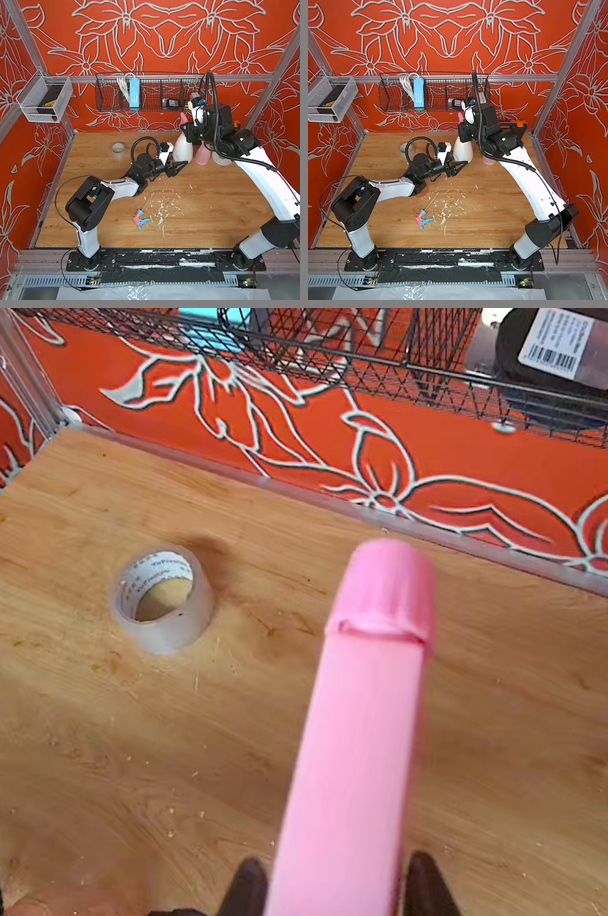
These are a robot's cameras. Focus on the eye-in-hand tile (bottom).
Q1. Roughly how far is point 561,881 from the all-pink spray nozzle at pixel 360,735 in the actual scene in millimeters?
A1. approx. 437 millimetres

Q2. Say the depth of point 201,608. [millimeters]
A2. approx. 582 millimetres

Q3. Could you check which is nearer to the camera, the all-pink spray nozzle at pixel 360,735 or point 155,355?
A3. the all-pink spray nozzle at pixel 360,735

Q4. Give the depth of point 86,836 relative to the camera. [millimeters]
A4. approx. 515 millimetres

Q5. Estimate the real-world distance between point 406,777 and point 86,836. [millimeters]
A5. approx. 506 millimetres

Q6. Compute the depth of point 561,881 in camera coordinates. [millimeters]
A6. approx. 434 millimetres

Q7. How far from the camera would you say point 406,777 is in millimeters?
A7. approx. 73 millimetres

